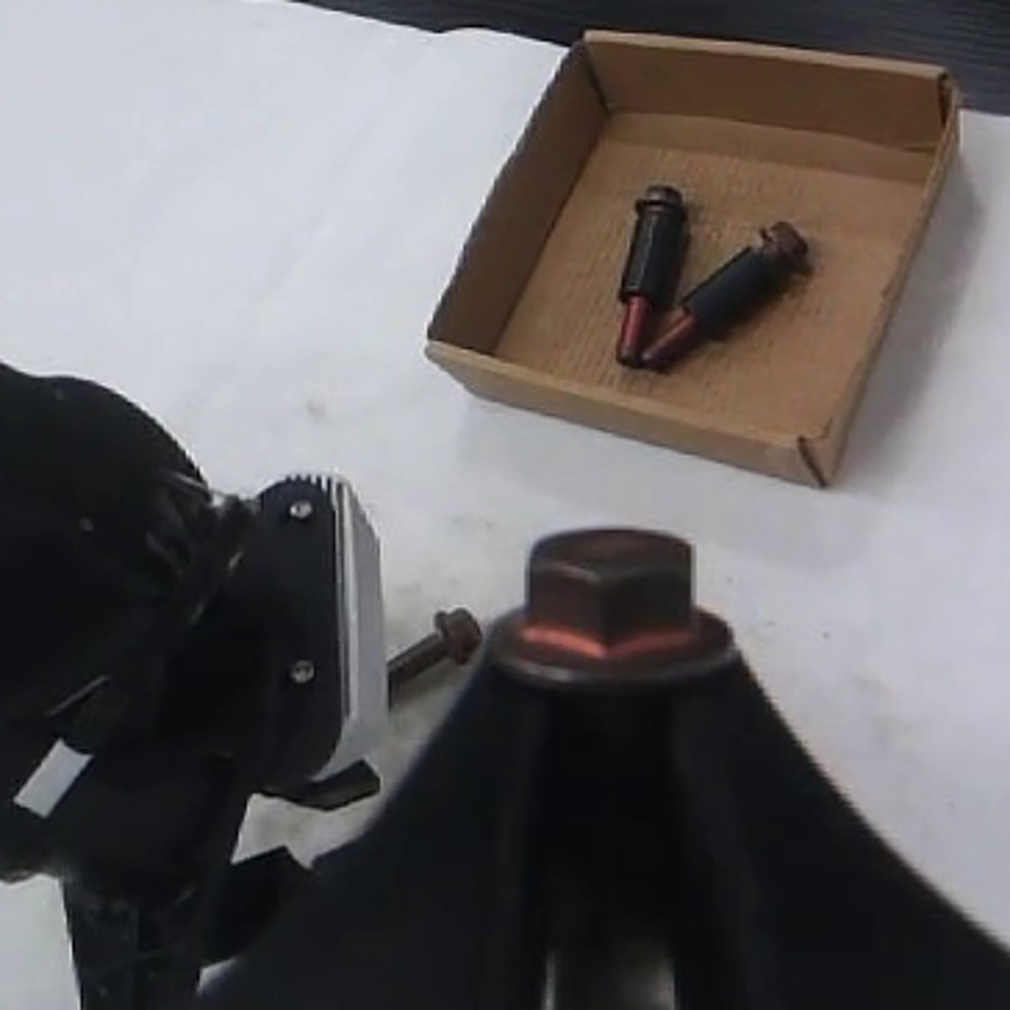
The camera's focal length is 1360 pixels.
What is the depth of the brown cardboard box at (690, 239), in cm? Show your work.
Physical size ≈ 15.5 cm
Edges: (620, 434), (761, 48)
Size in the image = √((761 − 620)² + (434 − 48)²) = 411 px
Depth = focal length × physical size / size in the image = 1360 × 15.5 / 411 = 51.3 cm
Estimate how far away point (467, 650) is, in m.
0.467
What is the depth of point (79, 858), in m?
0.316
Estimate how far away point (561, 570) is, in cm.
10.9
